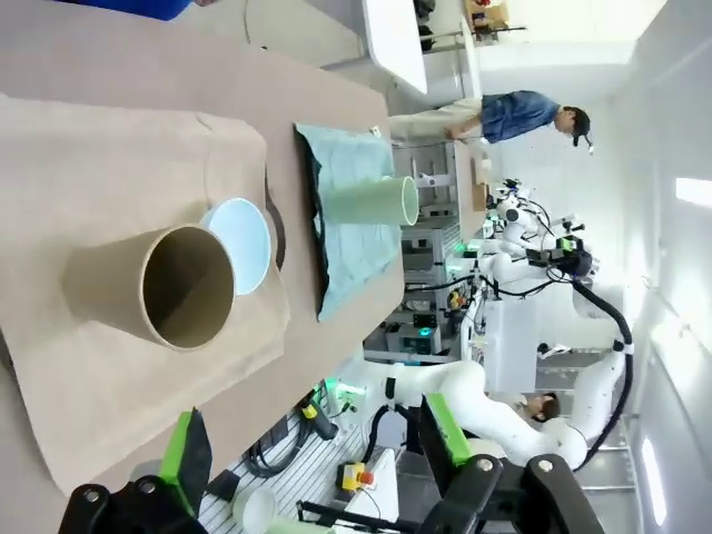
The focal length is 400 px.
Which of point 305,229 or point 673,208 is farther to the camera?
point 673,208

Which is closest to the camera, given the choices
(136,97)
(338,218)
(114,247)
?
(114,247)

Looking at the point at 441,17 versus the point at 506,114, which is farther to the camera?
the point at 441,17

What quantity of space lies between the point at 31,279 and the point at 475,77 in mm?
3529

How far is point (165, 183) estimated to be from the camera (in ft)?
1.379

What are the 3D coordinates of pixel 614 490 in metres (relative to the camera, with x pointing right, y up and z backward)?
(2.464, -1.978, -2.748)

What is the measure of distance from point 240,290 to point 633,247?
478.8 cm

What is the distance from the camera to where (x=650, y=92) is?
8.497 ft

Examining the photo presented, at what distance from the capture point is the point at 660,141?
2614mm

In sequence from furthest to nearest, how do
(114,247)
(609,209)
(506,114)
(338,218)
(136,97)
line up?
(609,209) → (506,114) → (338,218) → (136,97) → (114,247)

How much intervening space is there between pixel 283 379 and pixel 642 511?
366.0 centimetres

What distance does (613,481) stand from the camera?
9.431ft

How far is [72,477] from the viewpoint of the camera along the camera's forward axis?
0.298 m

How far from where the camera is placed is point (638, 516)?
2309mm

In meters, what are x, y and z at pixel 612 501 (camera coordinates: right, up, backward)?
(2.369, -2.017, -2.630)

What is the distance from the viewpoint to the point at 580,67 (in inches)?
115.15

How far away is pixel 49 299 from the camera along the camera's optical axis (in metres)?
0.295

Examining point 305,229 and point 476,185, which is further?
point 476,185

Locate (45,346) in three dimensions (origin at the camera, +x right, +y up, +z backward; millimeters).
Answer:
(-273, -64, -288)

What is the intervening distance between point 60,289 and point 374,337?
307.7cm

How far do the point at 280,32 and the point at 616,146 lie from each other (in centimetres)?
412.6

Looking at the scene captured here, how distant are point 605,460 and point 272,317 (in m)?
4.176

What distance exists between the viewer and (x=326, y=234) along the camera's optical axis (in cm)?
74.4
